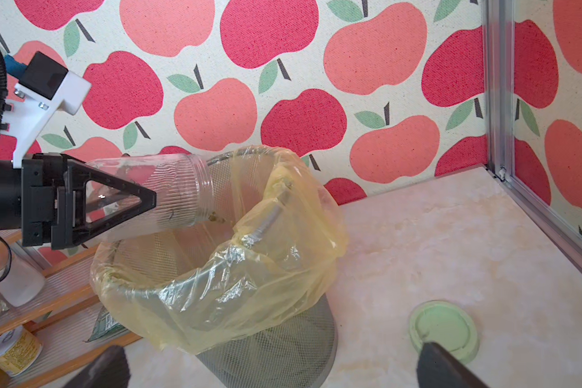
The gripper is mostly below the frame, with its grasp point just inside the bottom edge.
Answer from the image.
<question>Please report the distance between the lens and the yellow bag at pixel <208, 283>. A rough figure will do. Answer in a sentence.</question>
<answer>It's about 256 mm away.</answer>
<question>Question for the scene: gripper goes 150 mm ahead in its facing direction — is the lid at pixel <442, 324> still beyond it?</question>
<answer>Yes.</answer>
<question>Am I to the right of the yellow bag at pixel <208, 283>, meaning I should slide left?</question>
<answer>Yes.</answer>
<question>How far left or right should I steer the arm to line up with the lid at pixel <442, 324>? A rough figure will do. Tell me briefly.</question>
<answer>232 mm to the right, roughly.</answer>
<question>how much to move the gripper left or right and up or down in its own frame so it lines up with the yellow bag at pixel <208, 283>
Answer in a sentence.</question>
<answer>Shift 53 mm to the left and 92 mm down.</answer>
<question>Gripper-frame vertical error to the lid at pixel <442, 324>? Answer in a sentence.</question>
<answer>The TCP, moving up or down in the gripper's own frame to center on the lid at pixel <442, 324>, needs to go 246 mm down.</answer>
